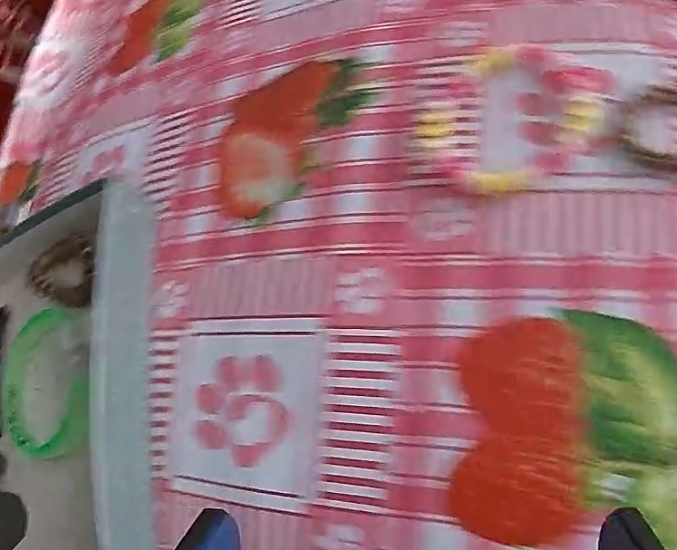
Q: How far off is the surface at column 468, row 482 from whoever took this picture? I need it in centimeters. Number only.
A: 17.1
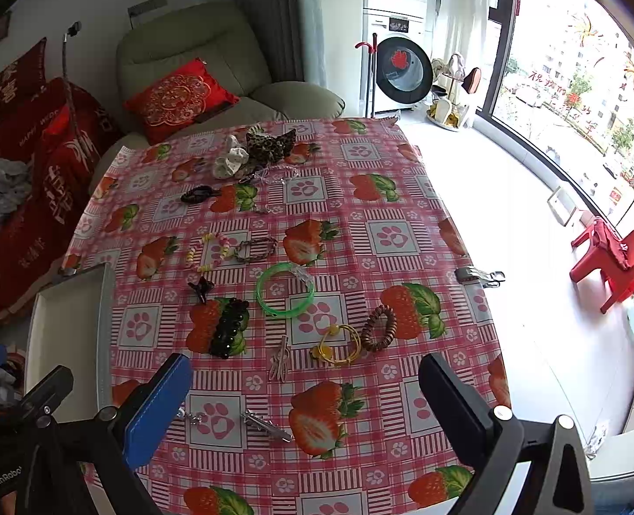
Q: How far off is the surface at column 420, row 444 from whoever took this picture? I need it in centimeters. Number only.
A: 23.3
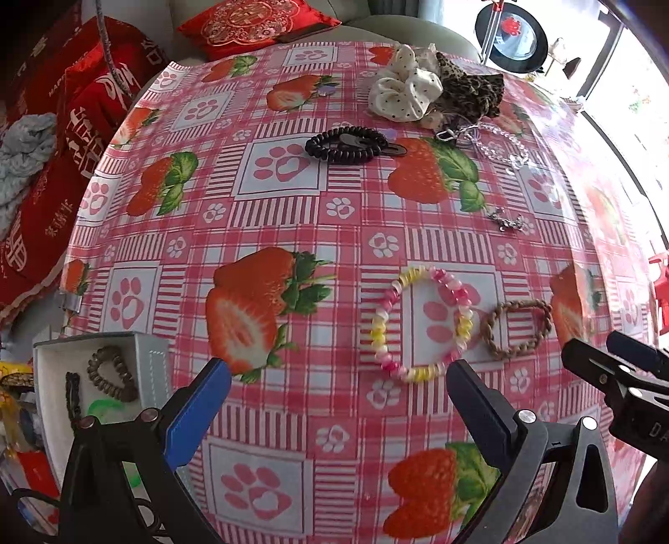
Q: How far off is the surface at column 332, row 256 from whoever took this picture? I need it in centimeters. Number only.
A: 16.7
